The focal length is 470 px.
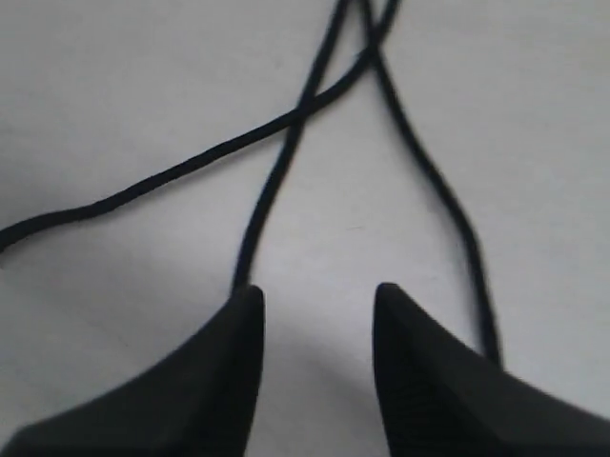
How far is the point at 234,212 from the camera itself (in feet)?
0.77

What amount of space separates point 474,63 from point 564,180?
7.6cm

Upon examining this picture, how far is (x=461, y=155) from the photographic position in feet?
0.78

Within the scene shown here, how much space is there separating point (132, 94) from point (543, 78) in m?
0.22

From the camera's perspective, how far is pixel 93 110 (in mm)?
252

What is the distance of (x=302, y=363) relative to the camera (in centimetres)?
21.5

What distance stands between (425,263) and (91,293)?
0.16 m

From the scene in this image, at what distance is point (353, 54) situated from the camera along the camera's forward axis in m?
0.26

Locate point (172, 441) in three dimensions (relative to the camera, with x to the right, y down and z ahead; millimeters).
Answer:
(-14, 25, 52)

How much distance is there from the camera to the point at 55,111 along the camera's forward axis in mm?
253

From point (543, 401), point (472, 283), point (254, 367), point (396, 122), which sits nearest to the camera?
point (543, 401)

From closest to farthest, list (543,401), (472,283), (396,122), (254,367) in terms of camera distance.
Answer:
(543,401) < (254,367) < (472,283) < (396,122)

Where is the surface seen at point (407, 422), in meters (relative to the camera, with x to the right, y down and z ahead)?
(0.020, 0.040, 0.090)

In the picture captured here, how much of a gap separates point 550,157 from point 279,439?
0.18 metres

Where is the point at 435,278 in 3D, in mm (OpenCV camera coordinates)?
(62, 32, 222)

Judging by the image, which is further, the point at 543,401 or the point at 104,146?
the point at 104,146

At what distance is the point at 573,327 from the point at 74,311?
23.1 centimetres

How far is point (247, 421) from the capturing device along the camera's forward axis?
0.10 metres

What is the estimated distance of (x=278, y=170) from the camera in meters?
0.24

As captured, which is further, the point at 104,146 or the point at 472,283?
the point at 104,146

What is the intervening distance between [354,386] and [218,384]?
0.504ft

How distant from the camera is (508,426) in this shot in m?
0.06
